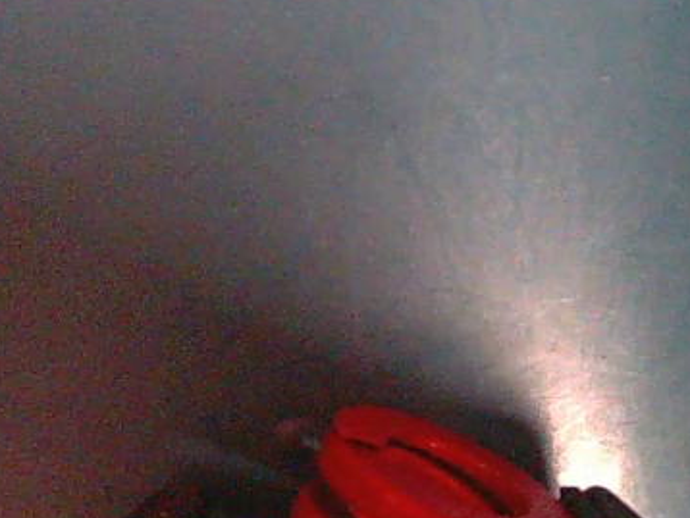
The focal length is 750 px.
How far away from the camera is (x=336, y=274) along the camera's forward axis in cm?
9.1

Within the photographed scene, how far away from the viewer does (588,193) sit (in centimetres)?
9.2

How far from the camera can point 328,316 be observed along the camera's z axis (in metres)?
0.09

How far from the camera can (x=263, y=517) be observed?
9.5 cm

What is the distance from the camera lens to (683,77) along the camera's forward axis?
0.299 feet

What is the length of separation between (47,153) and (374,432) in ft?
0.16

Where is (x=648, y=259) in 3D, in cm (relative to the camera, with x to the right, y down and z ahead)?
(3.9, 0.0, 9.4)

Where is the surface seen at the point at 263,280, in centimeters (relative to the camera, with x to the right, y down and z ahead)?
(-1.0, 0.3, 9.1)

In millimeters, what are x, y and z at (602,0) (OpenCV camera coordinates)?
(31, -31, 89)

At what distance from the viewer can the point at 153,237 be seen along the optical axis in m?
0.09

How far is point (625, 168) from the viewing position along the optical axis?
9.2cm

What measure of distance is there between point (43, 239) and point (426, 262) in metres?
0.04

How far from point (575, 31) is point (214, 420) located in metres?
0.06

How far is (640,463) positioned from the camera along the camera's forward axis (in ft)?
0.32

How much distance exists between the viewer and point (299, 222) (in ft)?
0.29

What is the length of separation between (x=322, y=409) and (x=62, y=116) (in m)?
0.05
